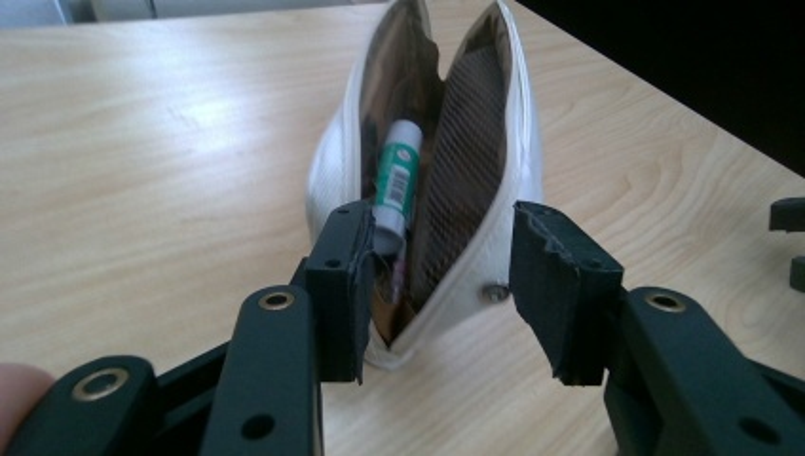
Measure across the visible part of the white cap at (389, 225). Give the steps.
Physical size ≈ 2.4 cm
Edges: (388, 207), (391, 252)
Apparent size = √((391 − 388)² + (252 − 207)²) = 45 px
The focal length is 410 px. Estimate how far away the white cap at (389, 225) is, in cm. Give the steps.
Distance = focal length × physical size ÷ apparent size = 410 × 2.4 ÷ 45 = 21.9 cm
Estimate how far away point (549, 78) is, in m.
0.441
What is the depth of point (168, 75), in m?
0.316
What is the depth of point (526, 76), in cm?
18.2
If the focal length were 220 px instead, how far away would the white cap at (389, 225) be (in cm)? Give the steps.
Distance = focal length × physical size ÷ apparent size = 220 × 2.4 ÷ 45 = 11.7 cm
